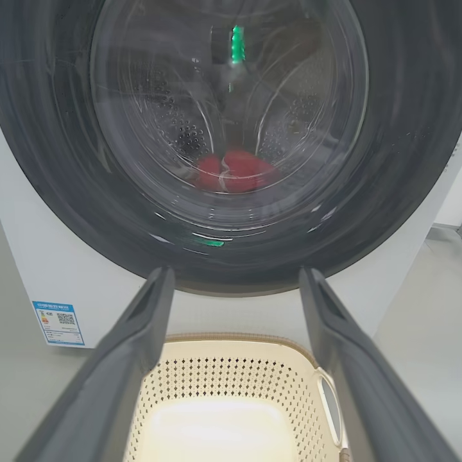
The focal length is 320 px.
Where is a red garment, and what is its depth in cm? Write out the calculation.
Position in the image: (246, 174)
Edge pixels: (199, 171), (278, 171)
Size in pixels = 278 - 199 = 79 px
Physical size ≈ 11.2 cm
Depth = focal length * physical size / size in pixels = 320 * 11.2 / 79 = 45.4 cm
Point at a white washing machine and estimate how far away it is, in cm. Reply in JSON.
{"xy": [212, 138], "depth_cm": 42.5}
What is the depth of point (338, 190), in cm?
37.3
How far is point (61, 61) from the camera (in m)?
0.312
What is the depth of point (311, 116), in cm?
38.1
